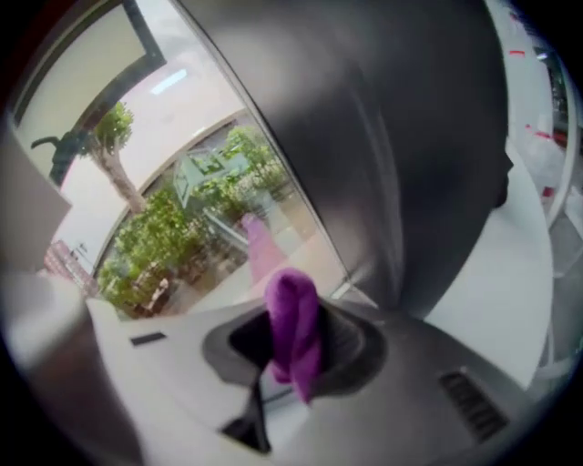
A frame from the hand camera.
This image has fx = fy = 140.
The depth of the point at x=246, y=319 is 6.4 cm.
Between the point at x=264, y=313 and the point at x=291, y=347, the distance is 2.9 cm.
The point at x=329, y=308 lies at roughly 7.6 cm from the camera.
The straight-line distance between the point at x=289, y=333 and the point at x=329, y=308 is 2.9 cm.
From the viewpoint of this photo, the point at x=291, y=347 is 7.2 cm away.
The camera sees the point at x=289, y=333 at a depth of 7.3 cm.
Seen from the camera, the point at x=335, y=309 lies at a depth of 7.2 cm.
